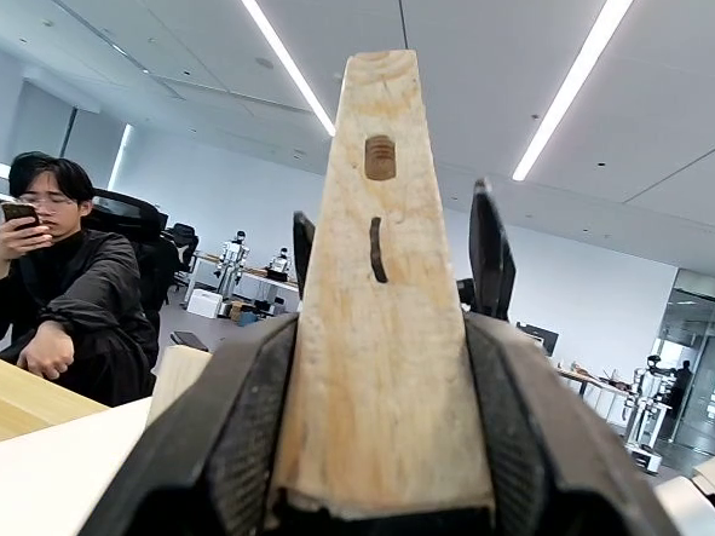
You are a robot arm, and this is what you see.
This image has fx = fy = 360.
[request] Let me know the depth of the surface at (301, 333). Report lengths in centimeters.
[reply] Maybe 8.7 cm.
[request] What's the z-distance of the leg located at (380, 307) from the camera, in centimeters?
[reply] 8.9 cm.
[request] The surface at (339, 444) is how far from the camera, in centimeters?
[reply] Somewhere near 7.4 cm.
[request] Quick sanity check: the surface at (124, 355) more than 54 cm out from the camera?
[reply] Yes
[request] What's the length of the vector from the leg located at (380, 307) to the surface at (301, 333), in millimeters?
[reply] Roughly 20 mm.
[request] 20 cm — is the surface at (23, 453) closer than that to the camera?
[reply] No
